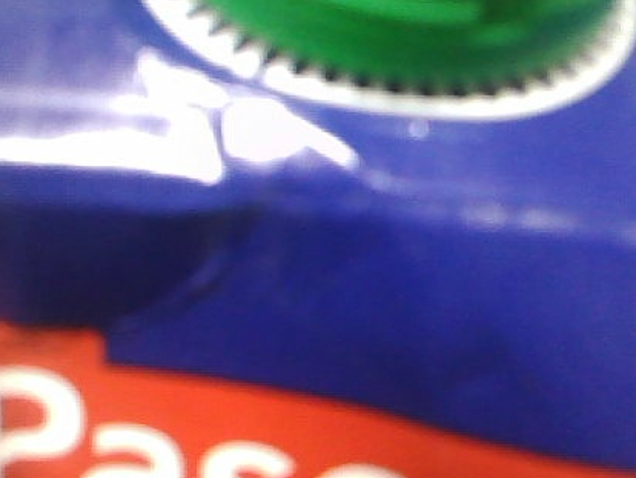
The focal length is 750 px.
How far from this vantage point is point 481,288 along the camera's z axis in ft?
0.254

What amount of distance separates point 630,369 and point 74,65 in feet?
0.214

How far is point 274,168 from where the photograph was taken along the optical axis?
2.92 inches

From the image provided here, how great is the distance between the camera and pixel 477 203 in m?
0.075

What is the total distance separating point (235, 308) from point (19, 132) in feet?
0.095

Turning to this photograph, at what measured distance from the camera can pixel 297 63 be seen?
0.081 m

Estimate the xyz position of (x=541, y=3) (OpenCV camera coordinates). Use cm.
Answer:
(2.3, -2.4, 7.8)

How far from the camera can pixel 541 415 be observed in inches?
3.37

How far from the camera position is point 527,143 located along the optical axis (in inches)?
3.07

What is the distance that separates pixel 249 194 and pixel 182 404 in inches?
1.23

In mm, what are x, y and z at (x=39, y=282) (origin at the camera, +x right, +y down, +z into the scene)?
(-30, 5, 80)

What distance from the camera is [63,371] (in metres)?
0.090

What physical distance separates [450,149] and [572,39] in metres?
0.020

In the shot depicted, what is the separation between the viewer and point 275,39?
0.266 feet

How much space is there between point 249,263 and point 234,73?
0.067 ft

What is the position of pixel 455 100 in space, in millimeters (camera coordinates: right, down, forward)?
(15, -15, 80)

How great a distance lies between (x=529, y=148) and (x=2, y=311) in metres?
0.060

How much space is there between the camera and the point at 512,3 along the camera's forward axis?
7.7cm
